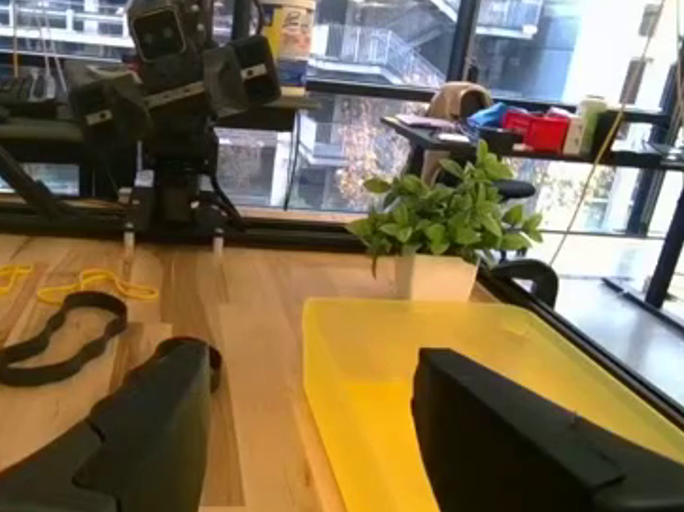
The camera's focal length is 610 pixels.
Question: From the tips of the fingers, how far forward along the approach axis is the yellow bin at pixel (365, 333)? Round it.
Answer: 0.33 metres

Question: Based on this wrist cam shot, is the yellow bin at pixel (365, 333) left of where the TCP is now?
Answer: no

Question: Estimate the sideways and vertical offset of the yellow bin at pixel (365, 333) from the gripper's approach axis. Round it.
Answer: 0.07 metres to the right and 0.16 metres down

